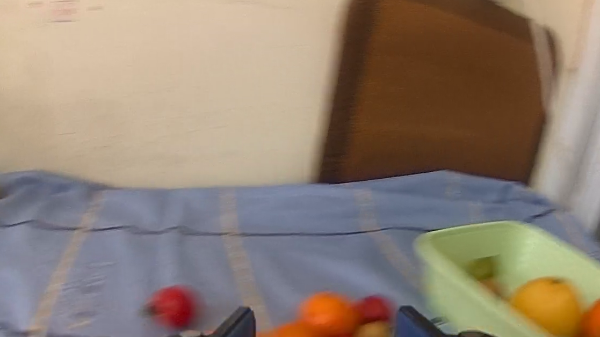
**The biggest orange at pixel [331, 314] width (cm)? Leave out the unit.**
3.7

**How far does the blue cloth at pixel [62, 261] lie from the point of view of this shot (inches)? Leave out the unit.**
11.1

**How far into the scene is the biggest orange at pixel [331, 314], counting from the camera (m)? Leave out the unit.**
0.252

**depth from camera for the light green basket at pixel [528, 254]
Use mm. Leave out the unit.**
381

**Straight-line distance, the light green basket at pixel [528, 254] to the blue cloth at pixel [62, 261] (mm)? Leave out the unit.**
442

